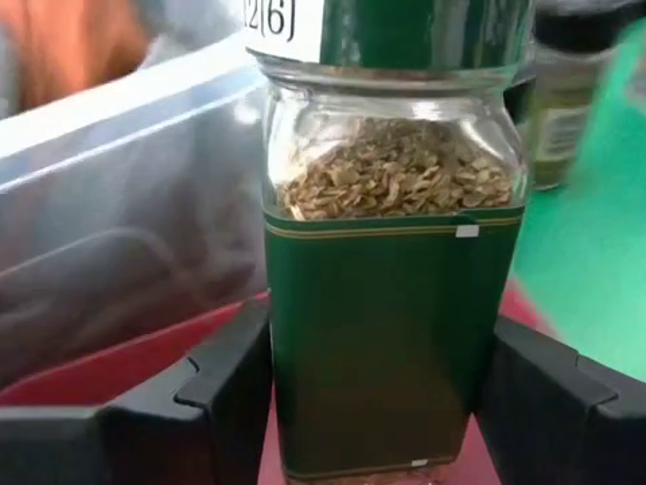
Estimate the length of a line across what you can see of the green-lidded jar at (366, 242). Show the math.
True size: about 4.0 cm
Endpoints: (267, 242), (514, 242)
Size in pixels = 514 - 267 = 247 px
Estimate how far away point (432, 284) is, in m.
0.071
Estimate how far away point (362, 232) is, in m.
0.065
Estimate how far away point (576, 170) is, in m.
0.283
